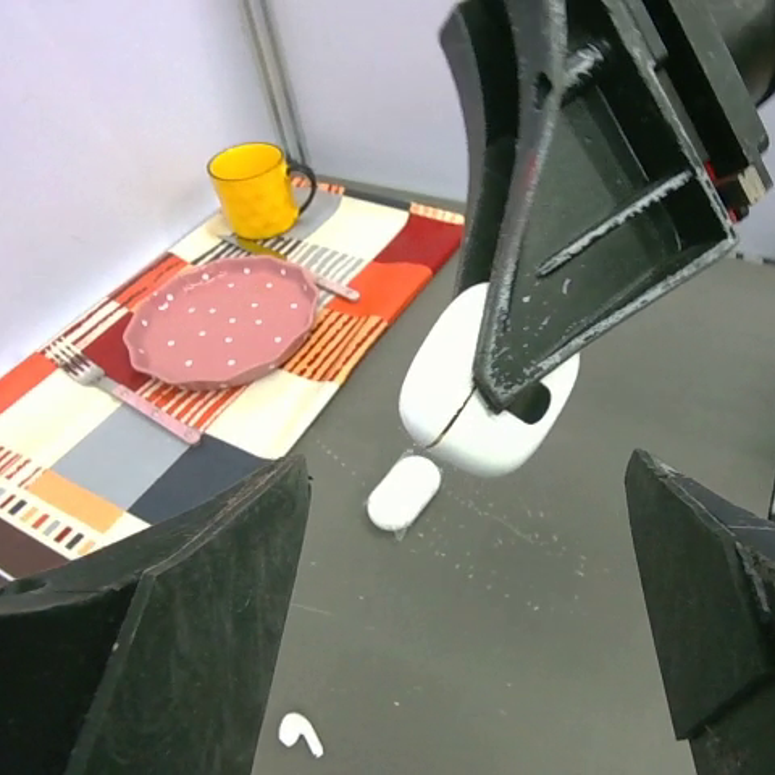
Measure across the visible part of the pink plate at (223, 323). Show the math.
True span ≈ 19.2 cm
Edge pixels: (130, 353), (316, 295)
Apparent span = √((316 − 130)² + (353 − 295)²) = 195 px
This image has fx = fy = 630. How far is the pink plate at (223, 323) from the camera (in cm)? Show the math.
Depth = focal length × true span / apparent span = 630 × 19.2 / 195 = 62.0 cm
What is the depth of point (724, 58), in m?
0.163
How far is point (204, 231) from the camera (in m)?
0.786
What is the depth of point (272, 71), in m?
0.859
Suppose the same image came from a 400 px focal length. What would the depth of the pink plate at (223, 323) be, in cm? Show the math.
Depth = focal length × true span / apparent span = 400 × 19.2 / 195 = 39.4 cm
